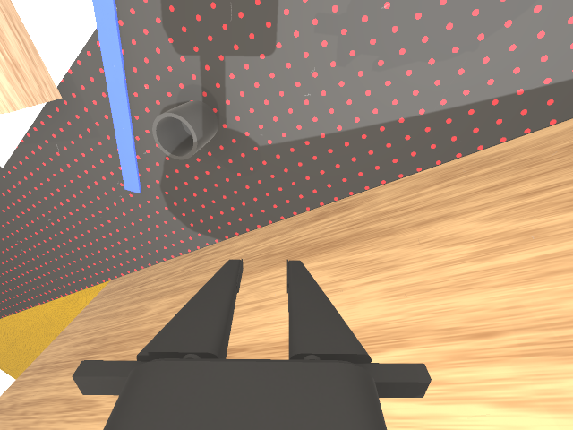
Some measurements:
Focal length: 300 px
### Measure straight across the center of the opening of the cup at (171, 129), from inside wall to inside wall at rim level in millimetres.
38 millimeters

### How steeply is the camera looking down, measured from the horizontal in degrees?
54°

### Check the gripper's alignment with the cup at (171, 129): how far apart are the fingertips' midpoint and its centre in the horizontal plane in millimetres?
132 millimeters

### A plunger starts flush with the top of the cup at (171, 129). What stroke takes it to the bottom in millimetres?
46 millimeters

